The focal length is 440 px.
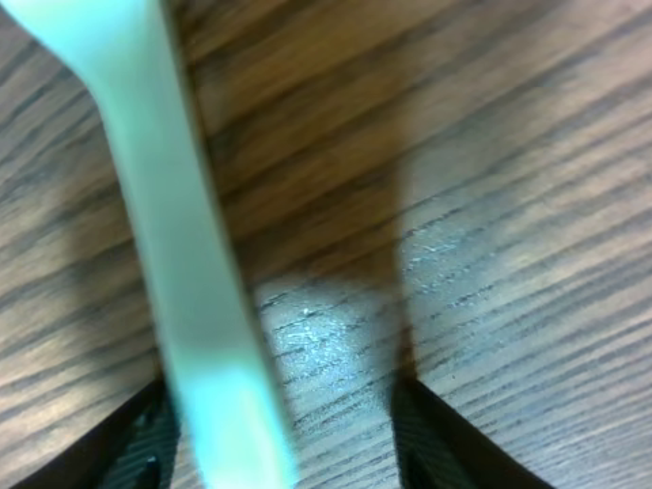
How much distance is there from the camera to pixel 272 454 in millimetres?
101

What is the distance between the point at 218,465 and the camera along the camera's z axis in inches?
3.87

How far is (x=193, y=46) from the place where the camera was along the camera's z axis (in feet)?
0.205

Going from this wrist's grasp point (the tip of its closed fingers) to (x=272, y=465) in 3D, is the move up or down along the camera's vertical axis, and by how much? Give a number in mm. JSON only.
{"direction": "down", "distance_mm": 17}

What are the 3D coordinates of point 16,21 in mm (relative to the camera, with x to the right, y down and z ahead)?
(-44, -32, 58)

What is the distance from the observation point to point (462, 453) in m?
0.064

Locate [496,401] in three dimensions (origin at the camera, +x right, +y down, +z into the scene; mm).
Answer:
(37, 34, 101)

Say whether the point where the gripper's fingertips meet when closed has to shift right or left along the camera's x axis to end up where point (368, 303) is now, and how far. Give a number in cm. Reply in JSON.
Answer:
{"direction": "right", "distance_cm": 1.8}

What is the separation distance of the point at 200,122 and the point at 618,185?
0.070 metres

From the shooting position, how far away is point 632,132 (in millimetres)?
75

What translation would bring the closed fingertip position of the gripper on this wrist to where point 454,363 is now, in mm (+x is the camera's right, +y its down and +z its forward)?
(37, -10, 0)

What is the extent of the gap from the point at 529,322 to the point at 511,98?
0.045 metres

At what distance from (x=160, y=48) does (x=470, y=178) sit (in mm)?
53

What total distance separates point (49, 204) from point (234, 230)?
3.2cm

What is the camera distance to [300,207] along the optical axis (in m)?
0.076

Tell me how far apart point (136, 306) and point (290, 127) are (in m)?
0.045

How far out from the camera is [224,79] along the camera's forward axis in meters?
0.065

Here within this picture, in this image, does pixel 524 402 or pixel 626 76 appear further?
pixel 524 402

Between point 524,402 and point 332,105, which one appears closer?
point 332,105

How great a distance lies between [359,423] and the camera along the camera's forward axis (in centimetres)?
10.1

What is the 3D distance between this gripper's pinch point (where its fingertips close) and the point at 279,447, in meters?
0.014

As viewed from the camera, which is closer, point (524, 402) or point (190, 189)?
point (190, 189)

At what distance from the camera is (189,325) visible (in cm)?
8.2

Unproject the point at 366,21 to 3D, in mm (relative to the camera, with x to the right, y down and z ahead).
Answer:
(6, -32, 63)

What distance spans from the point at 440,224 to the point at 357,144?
2.1cm
